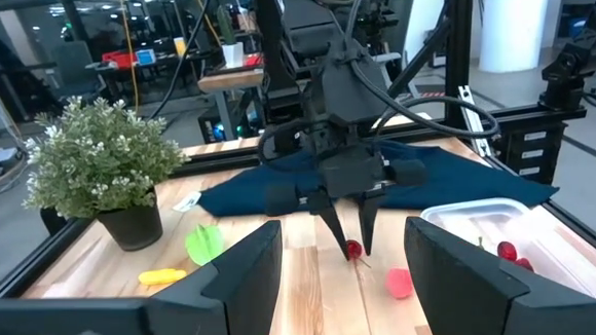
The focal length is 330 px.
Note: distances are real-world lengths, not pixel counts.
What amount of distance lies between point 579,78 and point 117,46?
4.76 m

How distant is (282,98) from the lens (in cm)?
65.6

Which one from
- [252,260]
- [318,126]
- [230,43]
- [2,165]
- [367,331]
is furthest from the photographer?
[2,165]

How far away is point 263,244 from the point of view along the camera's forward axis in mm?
84

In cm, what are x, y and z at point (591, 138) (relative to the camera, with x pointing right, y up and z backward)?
(214.6, 21.5, -233.2)

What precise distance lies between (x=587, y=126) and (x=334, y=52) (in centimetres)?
313.9

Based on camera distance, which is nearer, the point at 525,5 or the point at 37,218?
the point at 37,218

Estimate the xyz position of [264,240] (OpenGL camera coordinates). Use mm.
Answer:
(-9, -19, -86)

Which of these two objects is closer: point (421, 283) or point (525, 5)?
point (421, 283)

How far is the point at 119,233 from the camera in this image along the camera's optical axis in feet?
1.60

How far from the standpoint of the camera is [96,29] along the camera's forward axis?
4.16 meters

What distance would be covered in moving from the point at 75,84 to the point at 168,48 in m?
1.37

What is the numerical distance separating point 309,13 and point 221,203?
0.35 metres

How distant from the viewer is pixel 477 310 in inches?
2.54

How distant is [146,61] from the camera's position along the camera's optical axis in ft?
12.21

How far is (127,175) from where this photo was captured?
1.434 ft

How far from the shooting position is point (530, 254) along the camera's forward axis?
0.37 meters

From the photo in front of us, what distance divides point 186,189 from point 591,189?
2163mm

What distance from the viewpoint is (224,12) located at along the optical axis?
7.795 ft

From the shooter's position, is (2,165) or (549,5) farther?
(549,5)

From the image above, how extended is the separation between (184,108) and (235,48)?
92.47 inches

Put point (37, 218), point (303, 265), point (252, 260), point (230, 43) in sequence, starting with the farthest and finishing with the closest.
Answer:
point (37, 218), point (230, 43), point (303, 265), point (252, 260)

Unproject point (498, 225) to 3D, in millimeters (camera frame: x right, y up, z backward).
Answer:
(261, -75, -418)
